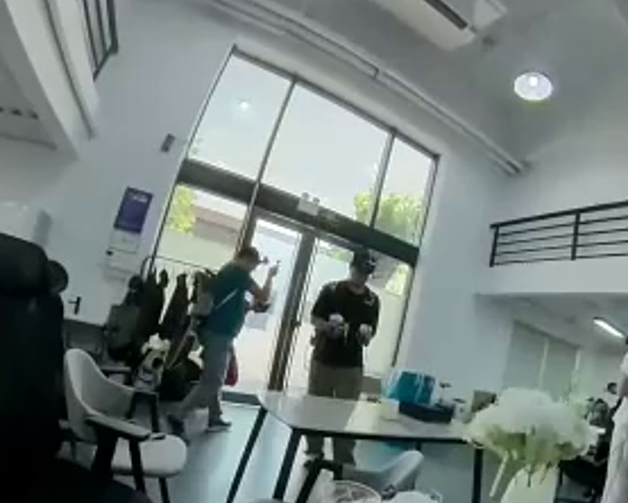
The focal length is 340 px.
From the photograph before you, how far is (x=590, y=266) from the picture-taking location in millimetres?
3330

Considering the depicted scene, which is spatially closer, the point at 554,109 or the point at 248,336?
the point at 248,336

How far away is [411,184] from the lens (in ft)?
16.850

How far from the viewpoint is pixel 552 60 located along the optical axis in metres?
4.066

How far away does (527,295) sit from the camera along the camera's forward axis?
13.854 feet

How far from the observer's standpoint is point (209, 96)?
407.4 centimetres

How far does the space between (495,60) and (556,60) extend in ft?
2.868

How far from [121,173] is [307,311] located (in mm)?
2539

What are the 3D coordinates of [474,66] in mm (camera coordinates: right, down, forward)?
(2227, -2889, 4702)

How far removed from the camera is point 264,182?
425.9cm

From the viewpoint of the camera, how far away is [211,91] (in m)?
4.095

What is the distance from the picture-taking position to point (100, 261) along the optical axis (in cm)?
327.2

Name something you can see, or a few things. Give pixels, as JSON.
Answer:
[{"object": "table", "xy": [372, 420]}]

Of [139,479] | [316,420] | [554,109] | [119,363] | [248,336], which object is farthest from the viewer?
[554,109]

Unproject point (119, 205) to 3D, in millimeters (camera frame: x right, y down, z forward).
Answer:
(-1939, -520, 3427)

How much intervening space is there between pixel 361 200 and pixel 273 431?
316.0 cm

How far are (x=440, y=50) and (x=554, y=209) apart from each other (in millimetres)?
2839

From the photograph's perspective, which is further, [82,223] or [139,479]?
[82,223]
